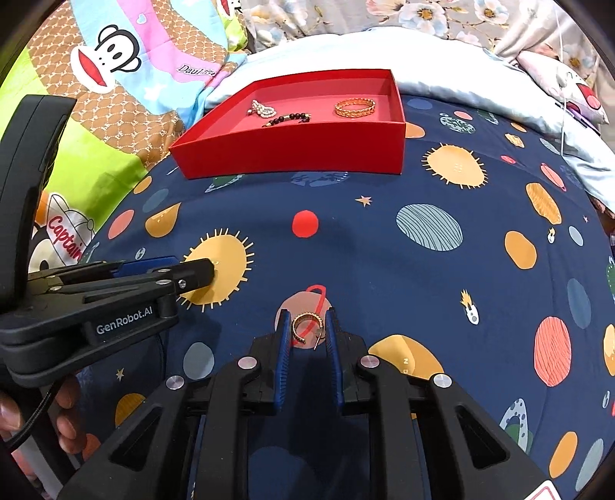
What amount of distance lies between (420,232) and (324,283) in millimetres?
74

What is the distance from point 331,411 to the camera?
103 millimetres

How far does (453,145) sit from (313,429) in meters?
0.284

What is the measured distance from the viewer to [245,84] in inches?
14.58

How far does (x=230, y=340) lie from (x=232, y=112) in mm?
330

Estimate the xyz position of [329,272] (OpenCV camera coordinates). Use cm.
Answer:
(1.3, 0.8, 14.8)

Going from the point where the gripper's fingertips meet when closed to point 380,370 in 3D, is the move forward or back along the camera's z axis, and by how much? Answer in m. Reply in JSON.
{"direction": "back", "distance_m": 0.057}

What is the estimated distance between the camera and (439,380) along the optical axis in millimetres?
64

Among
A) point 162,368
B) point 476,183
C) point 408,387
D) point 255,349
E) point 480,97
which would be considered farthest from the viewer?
point 480,97

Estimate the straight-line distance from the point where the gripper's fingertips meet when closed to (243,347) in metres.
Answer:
0.042

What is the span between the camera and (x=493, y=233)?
0.457 feet

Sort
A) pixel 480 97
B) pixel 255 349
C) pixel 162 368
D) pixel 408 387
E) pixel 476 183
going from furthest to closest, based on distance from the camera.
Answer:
pixel 480 97 > pixel 476 183 > pixel 162 368 > pixel 255 349 > pixel 408 387

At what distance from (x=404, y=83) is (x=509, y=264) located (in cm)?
33.0

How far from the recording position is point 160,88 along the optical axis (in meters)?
0.362

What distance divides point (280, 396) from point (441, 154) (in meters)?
0.245

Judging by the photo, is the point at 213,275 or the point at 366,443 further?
the point at 213,275

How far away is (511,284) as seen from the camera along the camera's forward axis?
0.116 meters

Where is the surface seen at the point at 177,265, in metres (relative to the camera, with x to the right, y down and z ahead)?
(-0.079, 0.004, 0.129)

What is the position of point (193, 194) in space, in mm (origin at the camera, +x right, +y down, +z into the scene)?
(-124, -70, 229)

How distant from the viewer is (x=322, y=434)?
0.317 feet

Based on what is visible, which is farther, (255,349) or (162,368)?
(162,368)

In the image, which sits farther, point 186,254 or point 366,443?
point 186,254

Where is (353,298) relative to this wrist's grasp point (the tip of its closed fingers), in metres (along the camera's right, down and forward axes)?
(0.025, -0.013, 0.007)

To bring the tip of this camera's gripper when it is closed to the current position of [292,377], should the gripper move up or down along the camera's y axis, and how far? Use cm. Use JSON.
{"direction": "down", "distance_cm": 2.7}

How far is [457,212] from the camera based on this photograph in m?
0.154

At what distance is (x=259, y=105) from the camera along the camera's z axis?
321mm

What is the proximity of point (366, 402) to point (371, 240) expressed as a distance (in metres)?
0.108
